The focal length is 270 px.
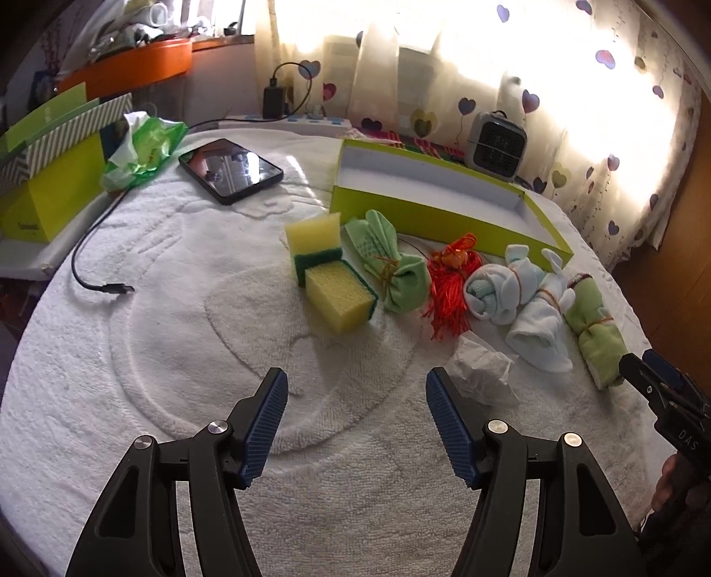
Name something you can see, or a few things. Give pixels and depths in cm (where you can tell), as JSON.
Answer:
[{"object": "empty yellow-green tray", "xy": [427, 209], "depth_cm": 21.3}, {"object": "red tassel", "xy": [449, 293], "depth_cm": 17.5}, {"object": "loose cable", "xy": [114, 288]}, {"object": "rolled green towel", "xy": [596, 329]}, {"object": "green wrapper", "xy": [142, 149], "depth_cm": 24.4}, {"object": "yellow sponge", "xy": [336, 289], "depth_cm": 14.7}]

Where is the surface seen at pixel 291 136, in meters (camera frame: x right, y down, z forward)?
(-0.103, -0.272, 0.383)

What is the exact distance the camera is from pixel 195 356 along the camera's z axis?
134 millimetres

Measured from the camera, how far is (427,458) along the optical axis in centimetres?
12.1

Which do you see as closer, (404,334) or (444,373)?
(444,373)

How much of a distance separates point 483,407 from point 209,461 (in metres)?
0.15

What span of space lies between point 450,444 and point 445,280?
4.87 inches

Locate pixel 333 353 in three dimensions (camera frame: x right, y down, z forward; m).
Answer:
(-0.012, 0.030, 0.154)

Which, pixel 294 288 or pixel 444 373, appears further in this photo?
pixel 294 288

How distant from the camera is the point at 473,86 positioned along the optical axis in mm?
408

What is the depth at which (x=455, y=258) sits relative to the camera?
0.625ft

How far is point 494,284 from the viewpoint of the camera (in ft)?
0.58

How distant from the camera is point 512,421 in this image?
14.0 centimetres

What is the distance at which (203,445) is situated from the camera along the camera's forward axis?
6.3cm

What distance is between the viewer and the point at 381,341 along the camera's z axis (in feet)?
0.54

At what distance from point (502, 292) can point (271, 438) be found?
172 millimetres

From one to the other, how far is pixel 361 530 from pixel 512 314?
0.573 feet

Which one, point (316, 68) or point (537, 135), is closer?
point (316, 68)
